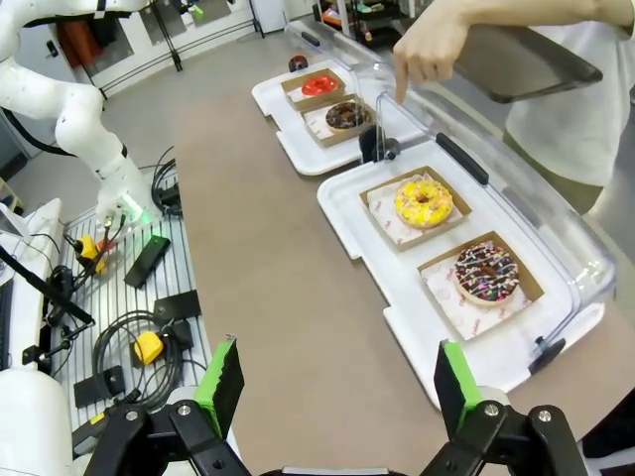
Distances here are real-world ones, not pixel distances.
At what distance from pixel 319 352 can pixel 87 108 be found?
757mm

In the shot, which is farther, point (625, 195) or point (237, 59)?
point (237, 59)

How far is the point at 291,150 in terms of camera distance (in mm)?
720

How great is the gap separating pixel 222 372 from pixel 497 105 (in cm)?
255.6

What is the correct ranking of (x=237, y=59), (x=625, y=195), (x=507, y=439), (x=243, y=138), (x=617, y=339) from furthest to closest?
(x=237, y=59) → (x=625, y=195) → (x=243, y=138) → (x=617, y=339) → (x=507, y=439)

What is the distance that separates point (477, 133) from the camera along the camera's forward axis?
0.43m

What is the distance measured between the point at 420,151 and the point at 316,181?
0.21 metres

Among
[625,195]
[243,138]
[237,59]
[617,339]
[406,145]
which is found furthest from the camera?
[237,59]

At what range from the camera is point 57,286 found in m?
0.81

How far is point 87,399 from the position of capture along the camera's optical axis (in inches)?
24.73

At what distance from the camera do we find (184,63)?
3596 millimetres

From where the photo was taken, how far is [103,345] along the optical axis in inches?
27.09

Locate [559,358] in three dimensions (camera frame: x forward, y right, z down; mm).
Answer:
(400, 332, 155)

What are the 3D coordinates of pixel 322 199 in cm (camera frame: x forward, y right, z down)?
(61.6, 0.8, -8.1)

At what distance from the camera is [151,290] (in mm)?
794

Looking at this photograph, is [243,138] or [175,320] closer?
[175,320]

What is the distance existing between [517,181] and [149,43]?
4388 mm

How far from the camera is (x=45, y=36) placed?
8.104ft

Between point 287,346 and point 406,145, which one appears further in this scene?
point 406,145

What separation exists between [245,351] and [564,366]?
45.8 cm

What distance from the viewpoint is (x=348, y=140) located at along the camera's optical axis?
28.74 inches

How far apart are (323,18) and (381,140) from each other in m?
3.33

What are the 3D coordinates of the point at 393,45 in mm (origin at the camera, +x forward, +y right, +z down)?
(2875, 684, -1840)
